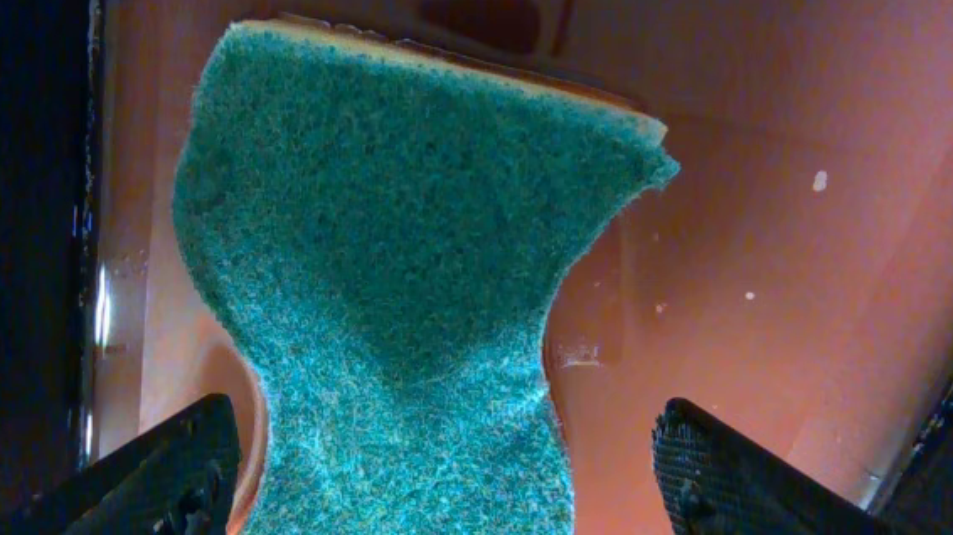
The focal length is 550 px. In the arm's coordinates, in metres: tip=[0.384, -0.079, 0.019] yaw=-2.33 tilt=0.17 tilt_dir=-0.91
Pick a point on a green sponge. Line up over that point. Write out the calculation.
Green sponge: pixel (411, 268)
Where the gripper would land: (441, 408)
Offset right in the image ~ -0.005 m
Offset up in the image ~ 0.027 m
Image right, in the arm's axes = (cos(yaw), sin(yaw)) = (cos(-2.33), sin(-2.33)) = (-0.688, -0.725)
Image up, in the arm's axes = (-sin(yaw), cos(yaw)) = (0.725, -0.688)
Move = offset right * image right + offset up * image up = -0.005 * (-0.688, -0.725) + 0.027 * (0.725, -0.688) = (0.023, -0.015) m
New position = tip + move = (0.384, -0.079) + (0.023, -0.015) = (0.407, -0.094) m
Distance to move = sqrt(0.023**2 + (-0.015)**2) = 0.027 m
Already lined up (within 0.02 m)? 0.027 >= 0.02, so no
